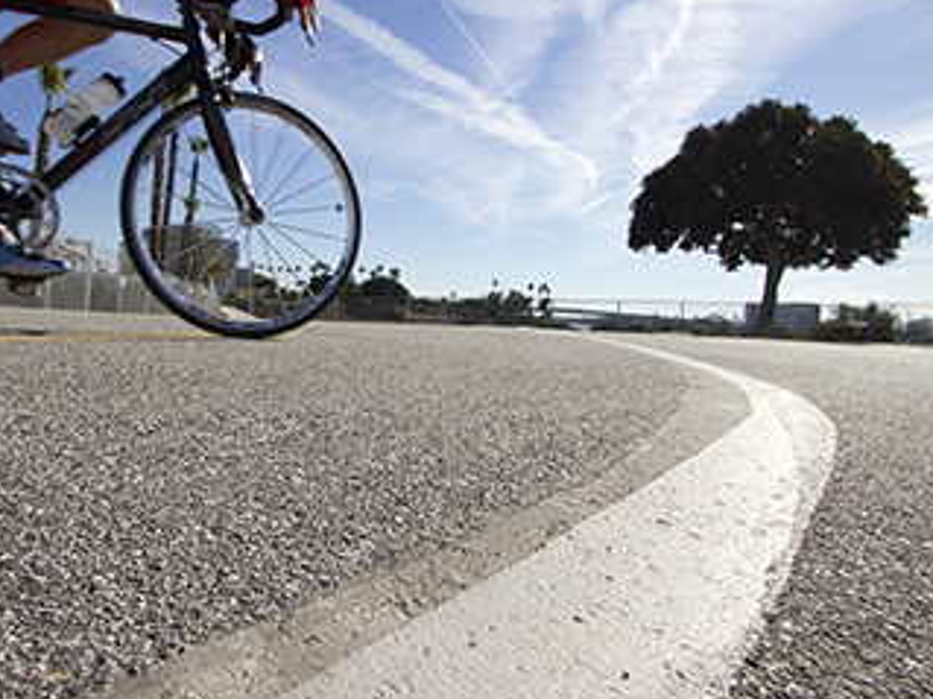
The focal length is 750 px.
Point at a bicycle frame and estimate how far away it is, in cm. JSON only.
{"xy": [92, 138], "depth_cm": 166.2}
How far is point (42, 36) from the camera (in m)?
1.62
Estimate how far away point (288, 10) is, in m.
1.77
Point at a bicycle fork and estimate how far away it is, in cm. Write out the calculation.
Pixel: (229, 159)
Edges: (203, 86), (255, 226)
Size in the image = sqrt((255 - 203)^2 + (226 - 86)^2) = 149 px
Physical size ≈ 38.1 cm
Distance = focal length * physical size / size in the image = 750 * 38.1 / 149 = 191.8 cm
